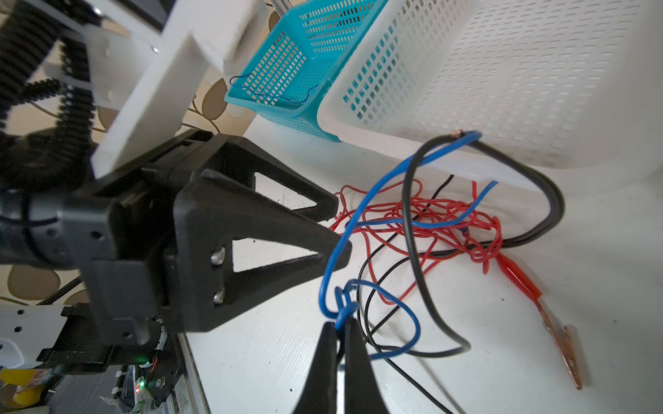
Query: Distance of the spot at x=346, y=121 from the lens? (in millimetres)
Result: 290 millimetres
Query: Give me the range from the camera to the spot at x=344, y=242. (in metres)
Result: 0.115 metres
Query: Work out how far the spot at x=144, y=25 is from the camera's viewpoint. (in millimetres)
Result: 76 millimetres
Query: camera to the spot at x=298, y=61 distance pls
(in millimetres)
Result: 587 millimetres
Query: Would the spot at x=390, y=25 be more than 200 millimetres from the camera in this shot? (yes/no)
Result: Yes
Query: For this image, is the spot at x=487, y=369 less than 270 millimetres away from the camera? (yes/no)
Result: Yes
